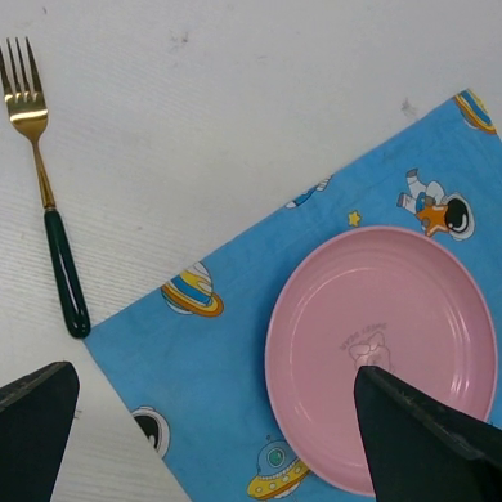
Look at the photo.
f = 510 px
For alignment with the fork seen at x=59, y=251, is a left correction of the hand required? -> yes
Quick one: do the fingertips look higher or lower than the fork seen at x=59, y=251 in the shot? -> lower
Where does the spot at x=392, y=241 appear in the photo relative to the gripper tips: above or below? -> above
